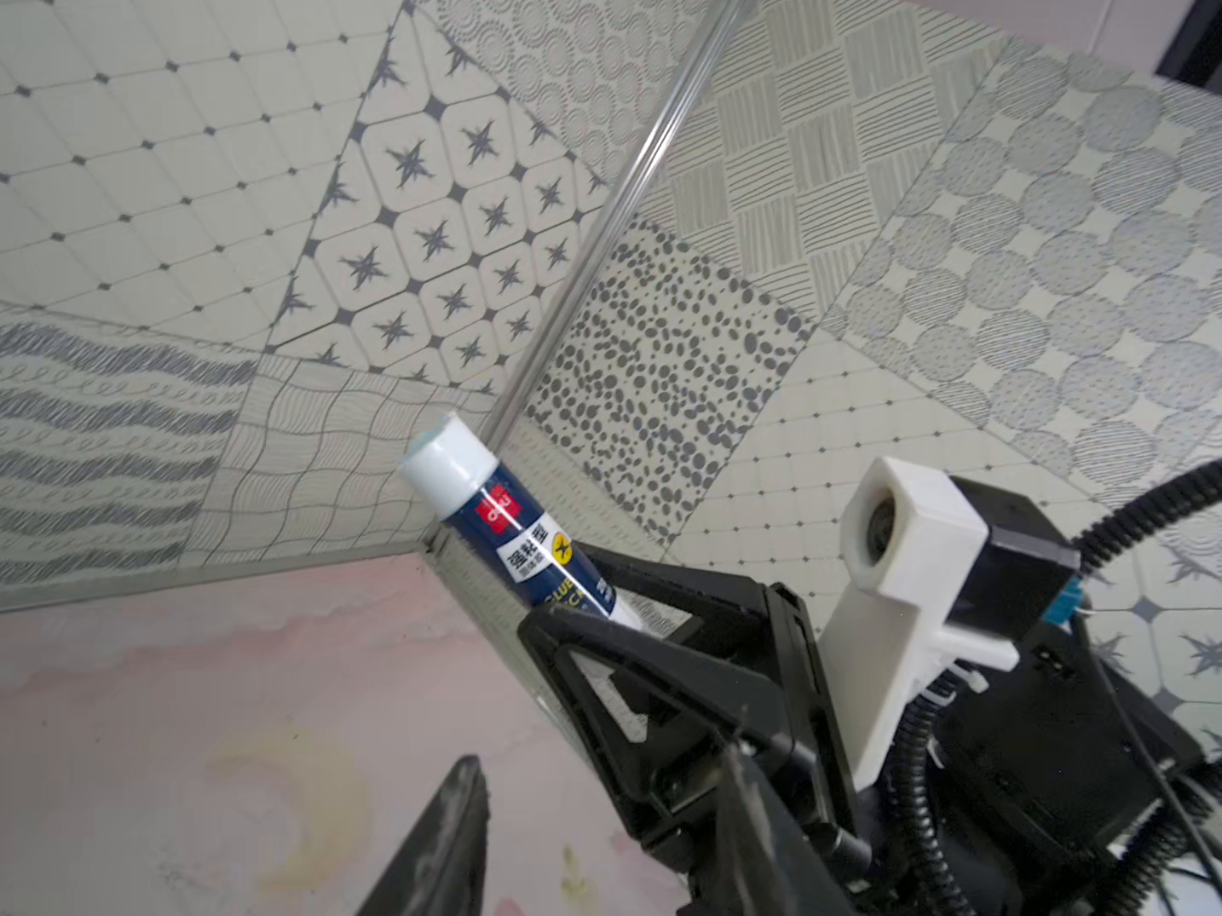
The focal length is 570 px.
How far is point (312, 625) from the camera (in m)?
0.691
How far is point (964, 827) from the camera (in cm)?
20.3
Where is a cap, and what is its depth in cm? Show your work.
Position in the image: (446, 465)
Edge pixels: (423, 432), (473, 495)
Size in the image = √((473 - 423)² + (495 - 432)²) = 80 px
Physical size ≈ 2.2 cm
Depth = focal length · physical size / size in the image = 570 · 2.2 / 80 = 15.7 cm
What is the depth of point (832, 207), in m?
0.711
